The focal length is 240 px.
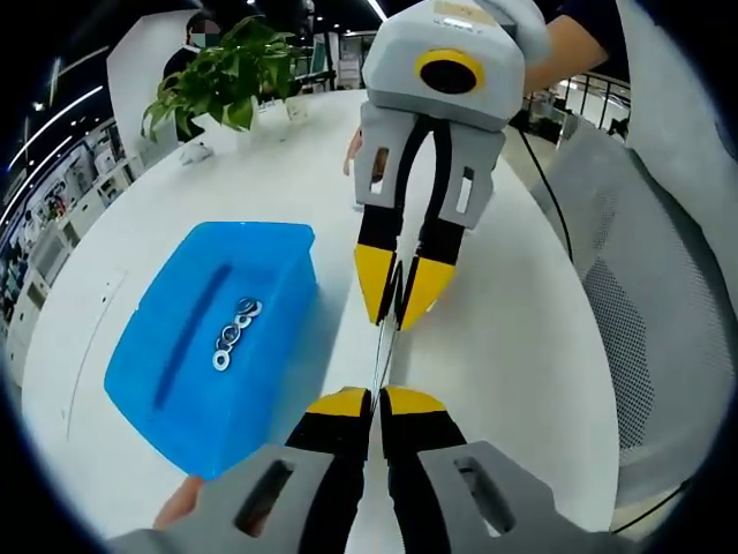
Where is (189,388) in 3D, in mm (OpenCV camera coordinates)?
(-135, 82, 127)

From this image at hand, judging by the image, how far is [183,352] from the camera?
145mm

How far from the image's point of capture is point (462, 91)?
7.2 centimetres

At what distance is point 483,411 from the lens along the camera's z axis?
0.12 metres

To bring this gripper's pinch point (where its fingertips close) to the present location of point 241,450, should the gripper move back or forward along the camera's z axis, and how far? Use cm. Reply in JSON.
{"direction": "back", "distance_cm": 2.9}

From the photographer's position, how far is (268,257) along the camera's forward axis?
183 mm

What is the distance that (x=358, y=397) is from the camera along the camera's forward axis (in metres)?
0.10

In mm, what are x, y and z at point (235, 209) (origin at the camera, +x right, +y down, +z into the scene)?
(-183, -91, 279)

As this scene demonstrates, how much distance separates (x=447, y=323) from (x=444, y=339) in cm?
1.4

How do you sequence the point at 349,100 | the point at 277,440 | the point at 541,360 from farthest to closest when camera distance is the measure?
the point at 349,100, the point at 541,360, the point at 277,440

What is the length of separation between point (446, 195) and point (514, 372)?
12.6 cm

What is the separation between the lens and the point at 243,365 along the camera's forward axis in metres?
0.10

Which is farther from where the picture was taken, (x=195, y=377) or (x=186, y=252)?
(x=186, y=252)

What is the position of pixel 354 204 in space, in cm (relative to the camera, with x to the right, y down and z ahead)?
(-2.1, -8.4, 26.9)

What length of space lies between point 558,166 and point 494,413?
0.35 metres

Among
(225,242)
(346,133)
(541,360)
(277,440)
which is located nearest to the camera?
(277,440)

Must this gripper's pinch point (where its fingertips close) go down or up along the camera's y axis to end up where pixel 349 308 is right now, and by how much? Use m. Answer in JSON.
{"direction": "up", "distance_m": 0.036}

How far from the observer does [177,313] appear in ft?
0.49

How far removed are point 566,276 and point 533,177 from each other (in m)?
2.62

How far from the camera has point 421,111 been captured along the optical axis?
4.16 inches

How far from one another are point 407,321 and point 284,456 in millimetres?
99

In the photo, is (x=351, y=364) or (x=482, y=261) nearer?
(x=351, y=364)

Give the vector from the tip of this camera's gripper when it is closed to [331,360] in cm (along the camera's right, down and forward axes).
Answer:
(-3.1, -0.4, 3.6)

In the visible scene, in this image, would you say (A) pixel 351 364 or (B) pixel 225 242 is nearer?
(A) pixel 351 364

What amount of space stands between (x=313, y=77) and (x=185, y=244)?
1.63m

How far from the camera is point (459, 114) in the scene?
9.7 cm

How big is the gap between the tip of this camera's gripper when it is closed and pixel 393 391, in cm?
1.4
